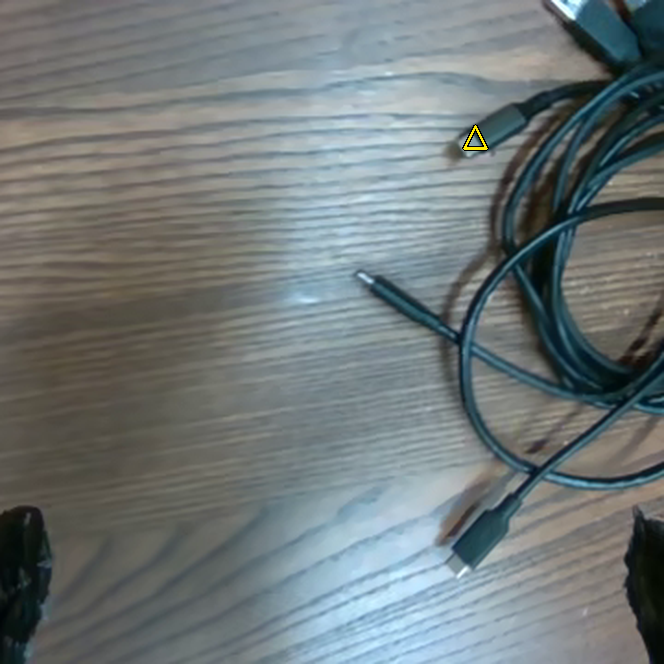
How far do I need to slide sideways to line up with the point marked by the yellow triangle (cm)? right: 4.7 centimetres
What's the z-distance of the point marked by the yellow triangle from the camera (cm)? approximately 22.3 centimetres
